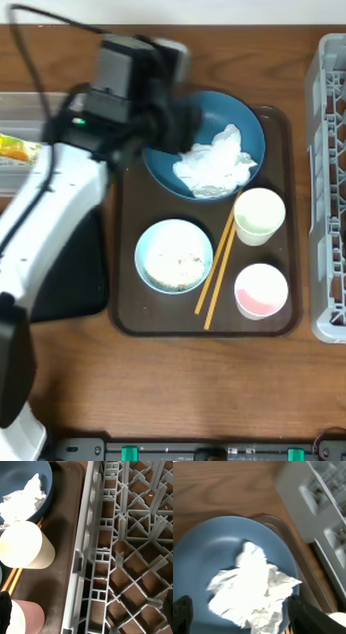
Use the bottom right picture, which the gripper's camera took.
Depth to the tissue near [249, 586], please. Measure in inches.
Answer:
9.7in
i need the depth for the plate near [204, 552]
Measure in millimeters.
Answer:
257mm
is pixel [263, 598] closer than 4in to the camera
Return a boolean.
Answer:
False
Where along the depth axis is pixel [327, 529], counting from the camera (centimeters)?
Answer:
29.1cm
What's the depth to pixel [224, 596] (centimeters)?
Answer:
23.7cm
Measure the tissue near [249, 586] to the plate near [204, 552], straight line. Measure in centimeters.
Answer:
9.5cm
